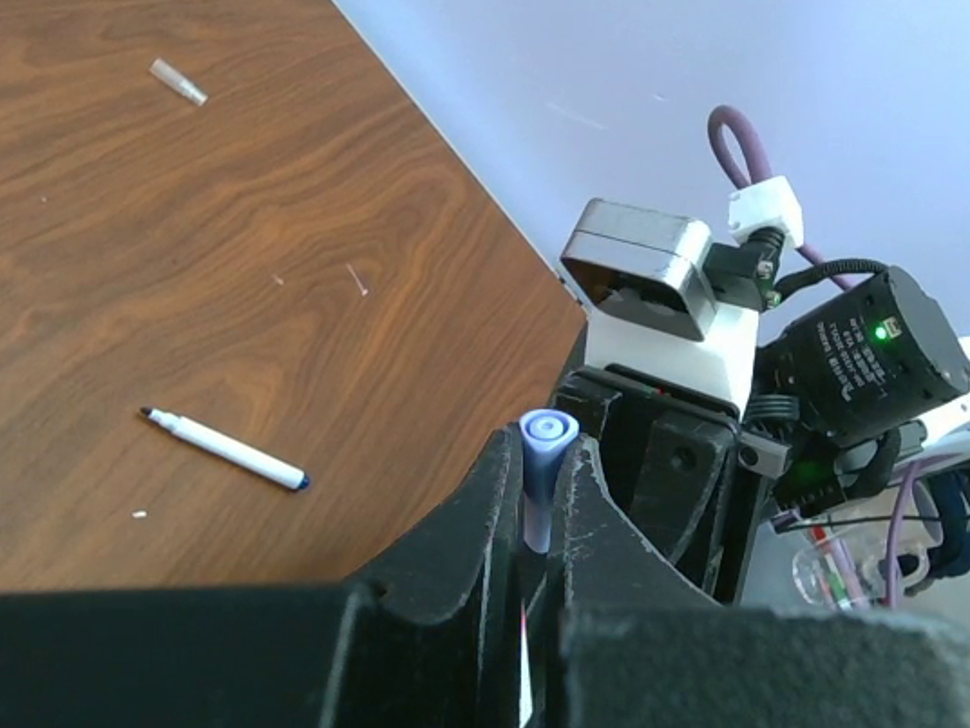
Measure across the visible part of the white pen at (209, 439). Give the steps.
Physical size ≈ 8.6 cm
Endpoints: (141, 409), (308, 484)
Size in the image = sqrt((308 - 141)^2 + (484 - 409)^2) = 183 px
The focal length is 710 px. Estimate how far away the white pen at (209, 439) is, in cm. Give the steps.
Distance = focal length * physical size / size in the image = 710 * 8.6 / 183 = 33.4 cm
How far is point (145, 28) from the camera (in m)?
0.434
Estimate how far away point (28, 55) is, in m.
0.364
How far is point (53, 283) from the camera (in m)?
0.321
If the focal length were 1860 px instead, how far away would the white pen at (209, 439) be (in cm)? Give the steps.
Distance = focal length * physical size / size in the image = 1860 * 8.6 / 183 = 87.4 cm
